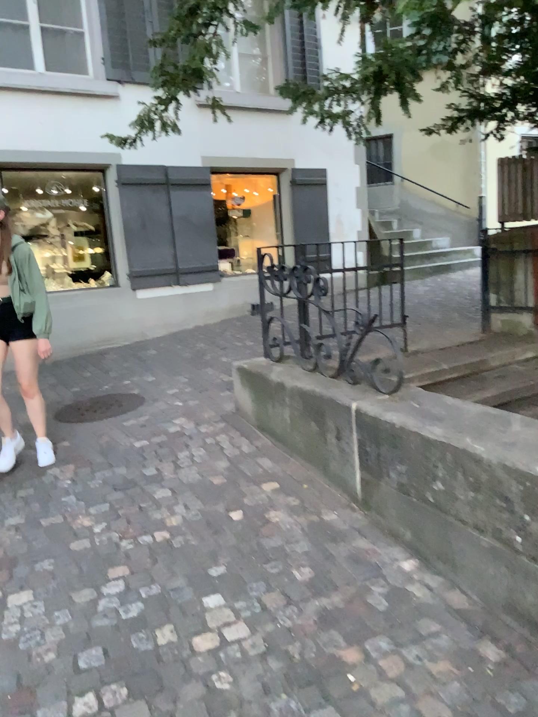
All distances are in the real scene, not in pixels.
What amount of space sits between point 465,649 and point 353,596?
0.46 m

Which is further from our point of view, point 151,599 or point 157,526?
point 157,526

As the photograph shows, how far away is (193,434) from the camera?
13.4ft

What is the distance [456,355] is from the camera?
16.4 ft

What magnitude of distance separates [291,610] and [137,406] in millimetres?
2723

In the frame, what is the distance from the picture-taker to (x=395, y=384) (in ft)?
10.6

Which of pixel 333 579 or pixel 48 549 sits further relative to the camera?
pixel 48 549

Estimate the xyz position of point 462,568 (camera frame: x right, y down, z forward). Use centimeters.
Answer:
(76, 85, 233)

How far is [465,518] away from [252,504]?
1.18m

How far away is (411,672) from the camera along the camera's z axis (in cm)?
195

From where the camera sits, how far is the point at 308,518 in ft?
9.66

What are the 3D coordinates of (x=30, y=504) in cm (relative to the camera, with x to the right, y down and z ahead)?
(-129, 83, 324)

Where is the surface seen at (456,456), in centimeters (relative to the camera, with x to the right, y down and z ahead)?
(72, 41, 229)

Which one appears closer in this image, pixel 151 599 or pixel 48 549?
pixel 151 599

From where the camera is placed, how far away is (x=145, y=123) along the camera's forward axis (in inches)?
110

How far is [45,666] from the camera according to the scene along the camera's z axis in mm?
2035

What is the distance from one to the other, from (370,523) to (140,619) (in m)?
1.17

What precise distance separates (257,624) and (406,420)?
1.04 meters

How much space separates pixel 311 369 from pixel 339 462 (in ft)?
2.73

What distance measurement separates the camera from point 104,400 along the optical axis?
4.78 meters

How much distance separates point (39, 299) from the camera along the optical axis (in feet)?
11.7
